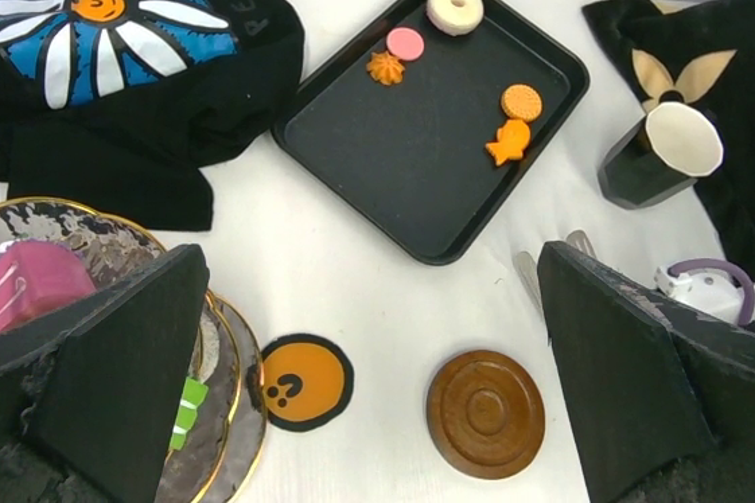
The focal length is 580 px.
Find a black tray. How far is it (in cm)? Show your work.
Location: (388, 140)
Edges: (350, 42), (520, 177)
Apparent size = √((520 - 350)² + (177 - 42)²) = 217 px
Actual size ≈ 24.0 cm
Depth = focal length × actual size / apparent size = 580 × 24.0 / 217 = 64.1 cm
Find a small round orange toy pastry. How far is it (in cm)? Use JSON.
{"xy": [522, 105], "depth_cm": 67.0}
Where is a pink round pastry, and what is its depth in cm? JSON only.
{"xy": [404, 39], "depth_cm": 68.2}
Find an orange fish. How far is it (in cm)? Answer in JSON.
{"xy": [506, 149], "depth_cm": 64.2}
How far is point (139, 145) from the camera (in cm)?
53.0
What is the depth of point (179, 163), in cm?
54.2
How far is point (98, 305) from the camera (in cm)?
10.0
